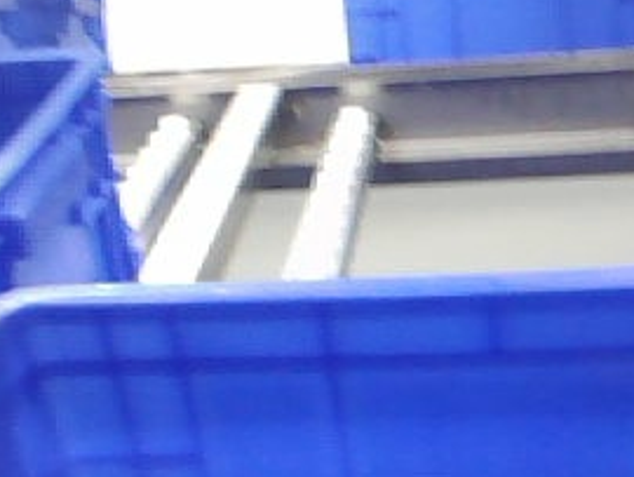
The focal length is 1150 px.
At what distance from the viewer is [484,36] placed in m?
1.327

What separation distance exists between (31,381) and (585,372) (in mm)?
227

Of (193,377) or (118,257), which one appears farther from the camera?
(118,257)

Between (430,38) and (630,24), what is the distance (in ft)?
0.754

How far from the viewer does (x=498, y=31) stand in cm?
132.4

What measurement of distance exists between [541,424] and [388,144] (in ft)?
2.042

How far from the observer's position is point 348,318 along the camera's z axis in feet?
1.493

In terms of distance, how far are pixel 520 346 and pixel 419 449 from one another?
6.7cm

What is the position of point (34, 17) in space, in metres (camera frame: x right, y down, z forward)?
(-0.388, -0.304, 1.654)

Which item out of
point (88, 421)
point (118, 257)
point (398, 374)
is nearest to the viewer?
point (398, 374)

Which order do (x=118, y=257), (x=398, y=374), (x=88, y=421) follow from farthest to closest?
(x=118, y=257)
(x=88, y=421)
(x=398, y=374)

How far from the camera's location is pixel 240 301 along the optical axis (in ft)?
1.509

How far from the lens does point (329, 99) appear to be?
1.059 meters

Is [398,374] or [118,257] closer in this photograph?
[398,374]

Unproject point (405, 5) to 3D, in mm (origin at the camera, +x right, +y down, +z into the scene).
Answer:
(102, -267, 1326)

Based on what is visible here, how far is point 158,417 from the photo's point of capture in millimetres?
492

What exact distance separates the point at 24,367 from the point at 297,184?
1.937 feet

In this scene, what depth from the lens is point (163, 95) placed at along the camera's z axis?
1.079 meters

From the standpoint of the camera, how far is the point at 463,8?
1319 mm

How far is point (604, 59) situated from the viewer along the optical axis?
39.98 inches

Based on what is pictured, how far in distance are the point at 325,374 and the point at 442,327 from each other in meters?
0.054

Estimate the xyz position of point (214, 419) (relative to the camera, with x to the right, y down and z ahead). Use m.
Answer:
(-0.043, 0.076, 0.488)
